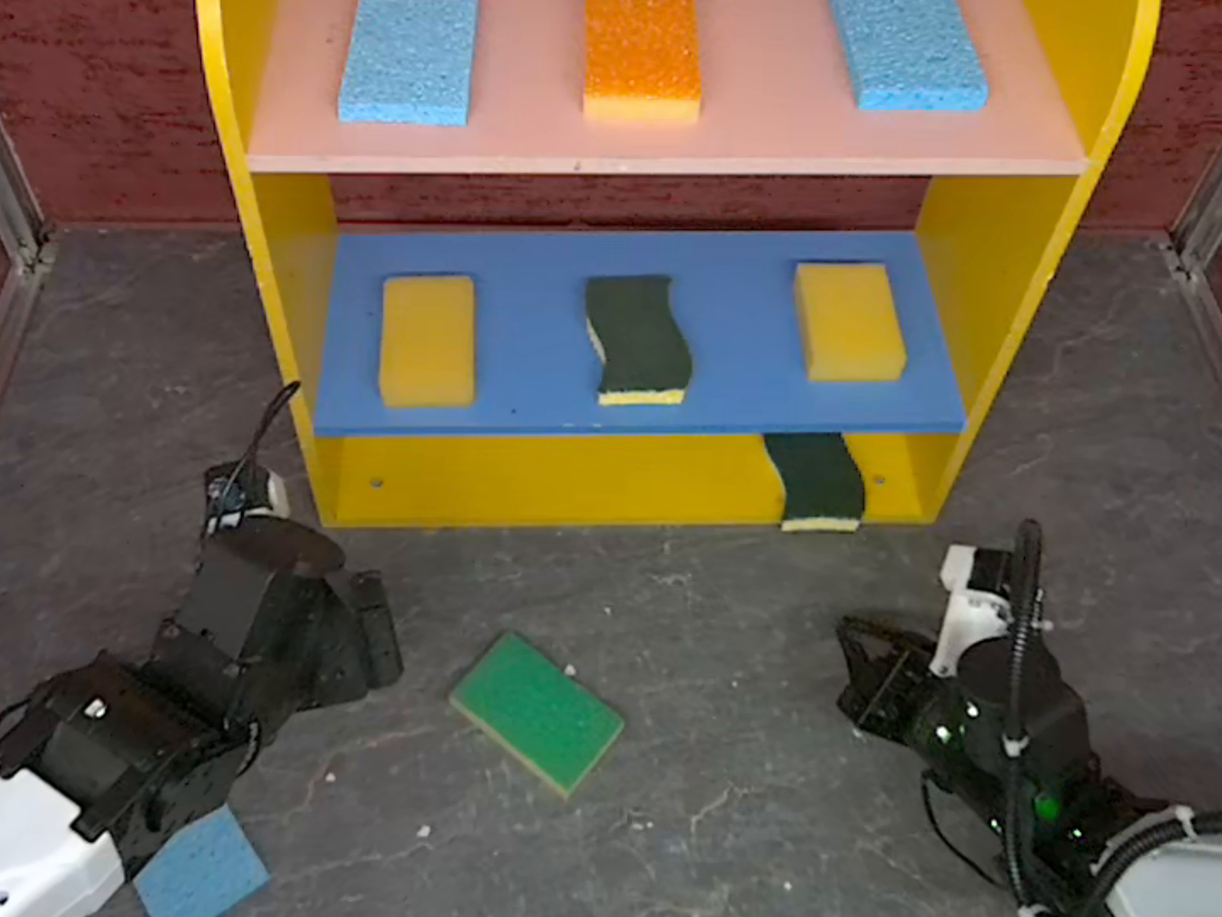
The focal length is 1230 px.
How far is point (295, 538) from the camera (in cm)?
62.3
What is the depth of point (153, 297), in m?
1.198
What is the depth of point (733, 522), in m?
1.030
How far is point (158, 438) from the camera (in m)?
1.086
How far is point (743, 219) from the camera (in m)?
1.257
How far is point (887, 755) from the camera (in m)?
0.910
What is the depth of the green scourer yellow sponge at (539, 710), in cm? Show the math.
Endpoints: (477, 660), (601, 760)
Real span ≈ 11.8 cm
Span in the image = √((601 − 477)² + (760 − 660)²) = 159 px
Depth = focal length × real span / span in the image = 1230 × 11.8 / 159 = 91.3 cm
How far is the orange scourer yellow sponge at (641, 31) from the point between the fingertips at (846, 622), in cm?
45.5
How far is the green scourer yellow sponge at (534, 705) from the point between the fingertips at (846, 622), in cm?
23.8
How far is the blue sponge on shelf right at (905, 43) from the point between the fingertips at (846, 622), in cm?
41.8
